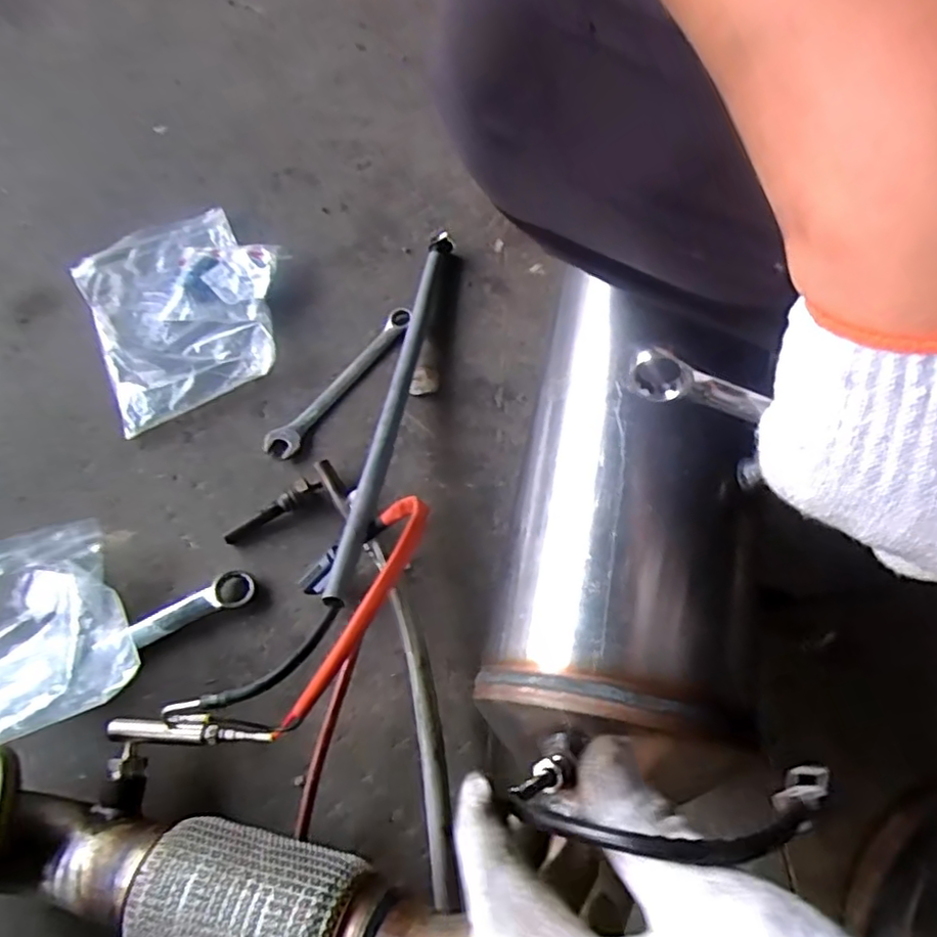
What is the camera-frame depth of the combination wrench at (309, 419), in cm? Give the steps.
Opposite edges: (266, 453), (410, 312)
Real span across the line of sight: about 18.9 cm
Span in pixels = sqrt((410 - 266)^2 + (453 - 312)^2) = 202 px
Focal length: about 650 px
Depth = focal length * real span / span in pixels = 650 * 18.9 / 202 = 60.8 cm
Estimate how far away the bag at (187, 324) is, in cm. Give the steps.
Opposite edges: (90, 313), (279, 250)
Real span across the line of sight: about 20.2 cm
Span in pixels = sqrt((279 - 90)^2 + (313 - 250)^2) = 199 px
Depth = focal length * real span / span in pixels = 650 * 20.2 / 199 = 66.0 cm
